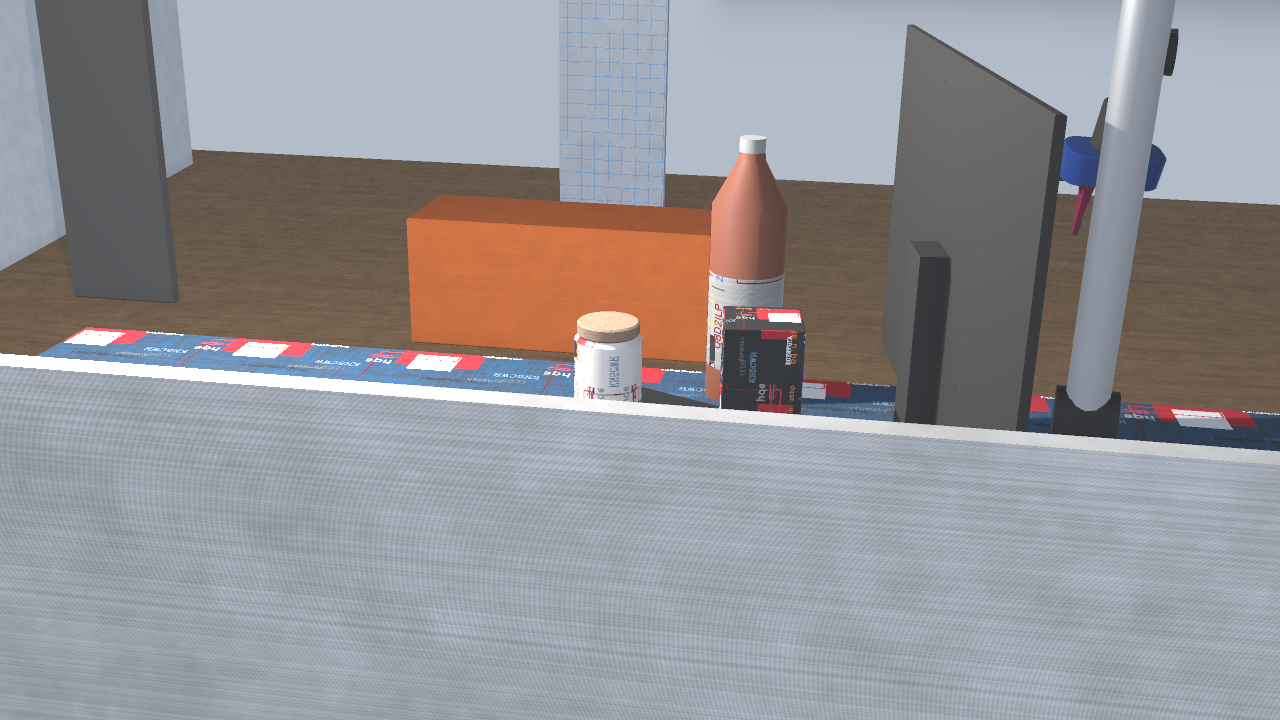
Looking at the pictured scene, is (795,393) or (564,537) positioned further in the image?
(795,393)

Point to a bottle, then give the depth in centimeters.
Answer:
[744,247], 149.9 centimeters

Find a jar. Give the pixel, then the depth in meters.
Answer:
(608, 357), 1.400 meters

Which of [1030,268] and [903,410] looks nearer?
[1030,268]

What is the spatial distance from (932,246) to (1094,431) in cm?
26.6

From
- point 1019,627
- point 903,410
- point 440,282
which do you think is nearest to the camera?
point 1019,627

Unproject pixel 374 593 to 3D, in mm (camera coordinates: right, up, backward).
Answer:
(-171, -151, -851)

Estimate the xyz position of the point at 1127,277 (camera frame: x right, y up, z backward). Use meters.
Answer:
(0.450, 0.076, -1.217)

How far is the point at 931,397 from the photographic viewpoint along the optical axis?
119.2 centimetres

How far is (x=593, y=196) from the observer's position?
14.366 ft

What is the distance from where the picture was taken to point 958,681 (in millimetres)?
805

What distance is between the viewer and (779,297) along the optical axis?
154.0cm

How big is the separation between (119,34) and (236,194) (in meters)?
1.651

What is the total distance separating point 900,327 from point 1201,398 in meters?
2.323

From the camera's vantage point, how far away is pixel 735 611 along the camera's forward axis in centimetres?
81.3

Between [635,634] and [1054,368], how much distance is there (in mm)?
2972

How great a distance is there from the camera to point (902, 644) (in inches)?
31.59

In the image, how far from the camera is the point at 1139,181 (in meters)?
1.171

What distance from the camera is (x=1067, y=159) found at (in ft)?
5.415
